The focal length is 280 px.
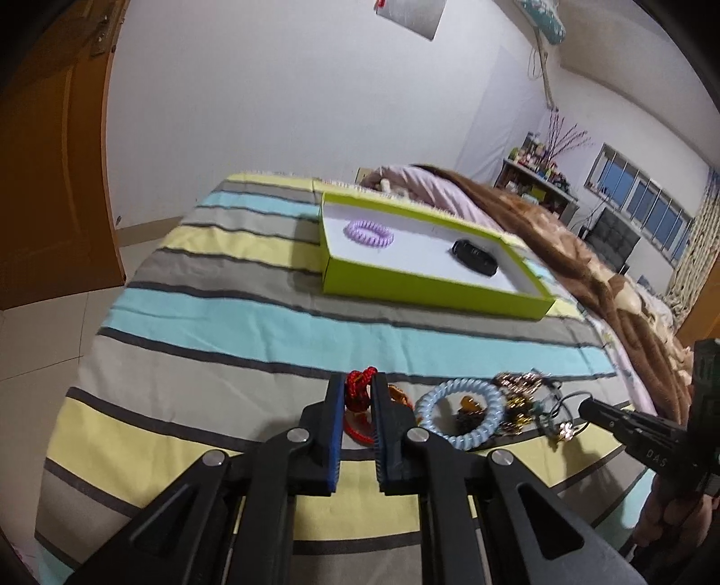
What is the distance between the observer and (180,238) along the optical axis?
22.3 cm

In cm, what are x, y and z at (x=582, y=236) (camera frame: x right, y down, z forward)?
(197.7, -64.1, 173.8)

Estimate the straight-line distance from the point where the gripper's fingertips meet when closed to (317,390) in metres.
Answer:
0.038

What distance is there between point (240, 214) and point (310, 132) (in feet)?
3.587

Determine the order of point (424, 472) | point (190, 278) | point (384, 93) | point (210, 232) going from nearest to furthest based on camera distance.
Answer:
1. point (424, 472)
2. point (190, 278)
3. point (210, 232)
4. point (384, 93)

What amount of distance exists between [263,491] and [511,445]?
0.180 metres

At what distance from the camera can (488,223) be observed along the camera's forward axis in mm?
607

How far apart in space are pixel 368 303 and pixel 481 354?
10.8 centimetres

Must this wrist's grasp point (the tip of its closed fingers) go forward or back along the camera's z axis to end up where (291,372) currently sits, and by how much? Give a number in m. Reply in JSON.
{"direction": "forward", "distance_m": 0.032}

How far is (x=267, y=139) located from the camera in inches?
40.17

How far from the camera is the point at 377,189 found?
0.760 metres

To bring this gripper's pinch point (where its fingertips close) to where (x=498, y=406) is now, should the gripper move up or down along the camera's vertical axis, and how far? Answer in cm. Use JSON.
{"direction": "down", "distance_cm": 2.3}

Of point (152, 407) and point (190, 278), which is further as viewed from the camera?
point (190, 278)

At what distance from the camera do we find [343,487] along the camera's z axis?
11.9 cm

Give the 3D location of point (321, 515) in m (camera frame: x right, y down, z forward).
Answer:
(-0.016, 0.099, 0.105)

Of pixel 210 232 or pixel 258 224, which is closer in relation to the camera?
pixel 210 232

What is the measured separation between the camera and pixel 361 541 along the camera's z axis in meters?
0.098

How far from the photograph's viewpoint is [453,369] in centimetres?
20.0

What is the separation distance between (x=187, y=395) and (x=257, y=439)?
4.7cm

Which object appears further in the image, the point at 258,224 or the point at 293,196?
the point at 293,196

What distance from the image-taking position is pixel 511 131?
174.8 cm

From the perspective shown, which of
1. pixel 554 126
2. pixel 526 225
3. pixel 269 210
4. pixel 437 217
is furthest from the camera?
pixel 554 126

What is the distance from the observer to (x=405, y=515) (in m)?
0.113

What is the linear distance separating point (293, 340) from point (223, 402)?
6.3cm

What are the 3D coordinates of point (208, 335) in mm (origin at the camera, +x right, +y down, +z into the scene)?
(-95, 17, 161)

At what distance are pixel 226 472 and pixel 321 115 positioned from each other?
138.2 centimetres

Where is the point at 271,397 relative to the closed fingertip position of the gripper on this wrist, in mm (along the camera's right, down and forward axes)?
(-48, 15, 16)
